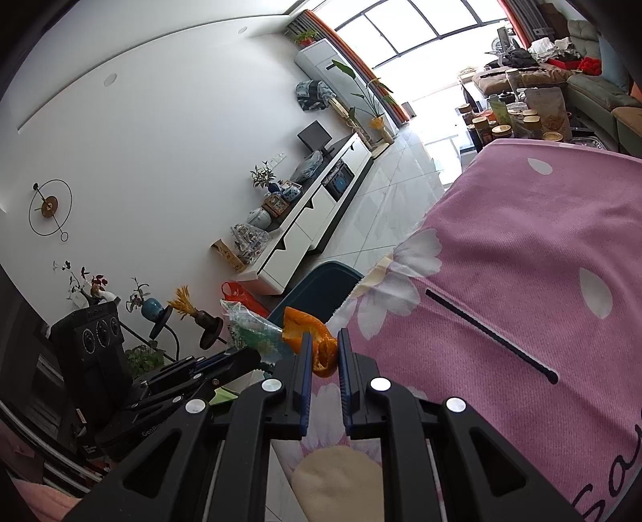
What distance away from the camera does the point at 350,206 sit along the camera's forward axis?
214.9cm

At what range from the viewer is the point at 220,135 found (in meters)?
1.71

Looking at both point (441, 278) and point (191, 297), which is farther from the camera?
point (191, 297)

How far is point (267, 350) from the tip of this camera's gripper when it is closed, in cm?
6.7

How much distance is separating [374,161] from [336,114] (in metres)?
0.88

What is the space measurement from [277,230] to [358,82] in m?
2.33

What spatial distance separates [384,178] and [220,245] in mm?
1568

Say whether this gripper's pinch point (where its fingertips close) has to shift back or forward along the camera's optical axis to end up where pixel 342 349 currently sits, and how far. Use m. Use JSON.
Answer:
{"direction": "back", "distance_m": 0.028}

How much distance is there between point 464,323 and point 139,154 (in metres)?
2.06

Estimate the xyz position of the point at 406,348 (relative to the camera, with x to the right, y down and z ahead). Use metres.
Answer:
(0.056, 0.048, 0.157)

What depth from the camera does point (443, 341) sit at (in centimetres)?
14.3

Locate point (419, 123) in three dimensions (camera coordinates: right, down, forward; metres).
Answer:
(1.261, -2.032, 2.616)

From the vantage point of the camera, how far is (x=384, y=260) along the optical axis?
23.2 centimetres

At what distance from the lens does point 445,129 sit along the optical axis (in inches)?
81.01

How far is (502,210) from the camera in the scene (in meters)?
0.17

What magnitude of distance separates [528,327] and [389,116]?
356.6cm

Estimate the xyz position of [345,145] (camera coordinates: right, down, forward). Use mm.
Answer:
(223, -1355, 2255)

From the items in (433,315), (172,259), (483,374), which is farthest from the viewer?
(172,259)

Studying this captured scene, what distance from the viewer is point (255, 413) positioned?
6.3 cm

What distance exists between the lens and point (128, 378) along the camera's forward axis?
0.15 meters

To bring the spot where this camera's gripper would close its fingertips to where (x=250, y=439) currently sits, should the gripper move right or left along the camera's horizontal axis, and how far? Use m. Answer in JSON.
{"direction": "left", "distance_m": 0.020}

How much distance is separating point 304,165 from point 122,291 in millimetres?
1877

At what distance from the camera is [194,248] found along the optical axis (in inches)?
61.70

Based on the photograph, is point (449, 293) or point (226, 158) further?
point (226, 158)

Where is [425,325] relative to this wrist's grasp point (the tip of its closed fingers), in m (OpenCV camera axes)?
(0.070, -0.003, 0.030)

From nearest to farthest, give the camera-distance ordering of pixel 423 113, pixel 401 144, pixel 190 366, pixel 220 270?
1. pixel 190 366
2. pixel 220 270
3. pixel 401 144
4. pixel 423 113

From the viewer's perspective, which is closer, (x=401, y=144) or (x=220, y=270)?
(x=220, y=270)
